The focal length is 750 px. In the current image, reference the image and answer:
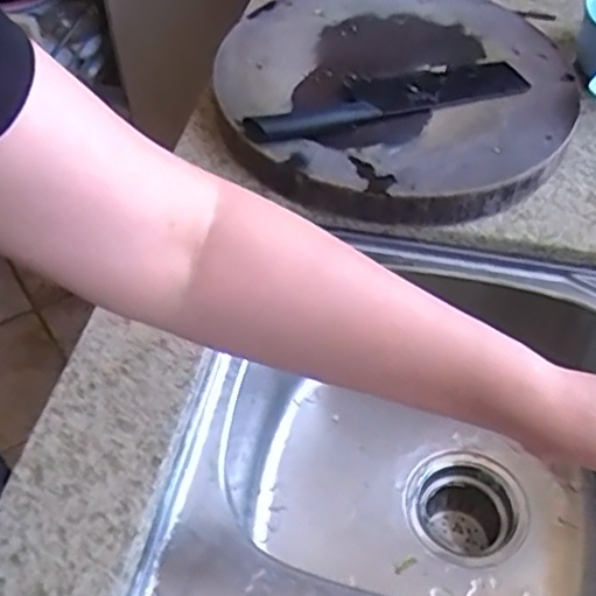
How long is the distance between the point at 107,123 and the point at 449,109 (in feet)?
1.500

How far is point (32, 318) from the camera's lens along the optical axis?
5.450 ft

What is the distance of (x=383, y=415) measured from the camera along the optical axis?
74.6 centimetres

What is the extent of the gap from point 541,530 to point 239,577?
0.321 meters

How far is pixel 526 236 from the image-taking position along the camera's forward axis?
0.675m

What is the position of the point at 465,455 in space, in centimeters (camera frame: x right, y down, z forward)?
(16.7, 15.6, 73.8)

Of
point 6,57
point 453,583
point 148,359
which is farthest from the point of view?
point 453,583

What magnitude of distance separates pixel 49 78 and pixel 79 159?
34mm

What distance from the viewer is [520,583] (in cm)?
65.1

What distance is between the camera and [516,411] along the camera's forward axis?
0.383 meters

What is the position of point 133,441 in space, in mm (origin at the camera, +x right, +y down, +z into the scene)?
(-118, 103, 541)

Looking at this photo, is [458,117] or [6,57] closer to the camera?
[6,57]

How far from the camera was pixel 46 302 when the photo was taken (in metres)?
1.774

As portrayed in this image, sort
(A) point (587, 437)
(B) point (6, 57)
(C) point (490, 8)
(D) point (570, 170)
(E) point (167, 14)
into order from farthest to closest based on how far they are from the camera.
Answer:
(E) point (167, 14) → (C) point (490, 8) → (D) point (570, 170) → (A) point (587, 437) → (B) point (6, 57)

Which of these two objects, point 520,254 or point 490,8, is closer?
point 520,254

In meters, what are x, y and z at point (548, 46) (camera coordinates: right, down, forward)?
(0.273, -0.274, 0.806)

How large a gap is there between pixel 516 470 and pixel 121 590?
41.0cm

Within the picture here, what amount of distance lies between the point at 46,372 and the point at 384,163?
3.736 ft

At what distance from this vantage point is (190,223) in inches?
14.12

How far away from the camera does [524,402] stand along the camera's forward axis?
1.240 ft

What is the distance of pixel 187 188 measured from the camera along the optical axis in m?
0.362

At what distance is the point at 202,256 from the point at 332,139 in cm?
35.8

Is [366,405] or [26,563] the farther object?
[366,405]
